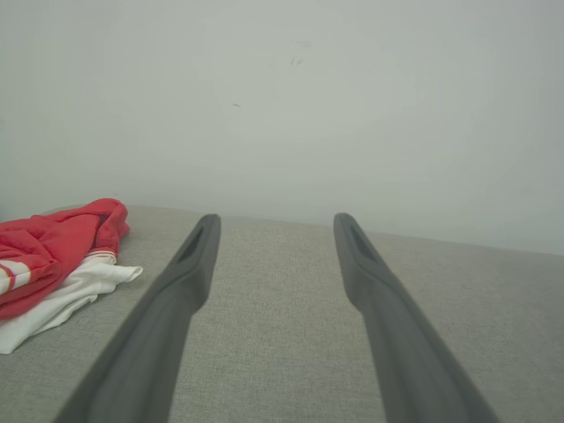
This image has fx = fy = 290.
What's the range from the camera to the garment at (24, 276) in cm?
23.8
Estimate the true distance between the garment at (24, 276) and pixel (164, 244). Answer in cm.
16.3
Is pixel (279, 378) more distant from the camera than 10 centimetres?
yes
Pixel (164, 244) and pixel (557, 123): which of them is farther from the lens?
pixel (557, 123)
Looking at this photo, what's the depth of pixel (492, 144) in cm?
57.3
